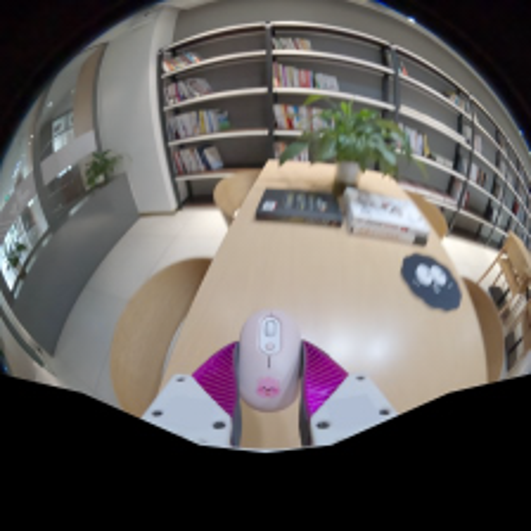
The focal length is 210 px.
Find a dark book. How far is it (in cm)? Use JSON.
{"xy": [276, 205], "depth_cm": 60.0}
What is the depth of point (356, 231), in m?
0.528
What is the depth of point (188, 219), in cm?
216.3
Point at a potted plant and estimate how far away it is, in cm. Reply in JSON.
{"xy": [361, 141], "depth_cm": 48.5}
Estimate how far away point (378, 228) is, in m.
0.512
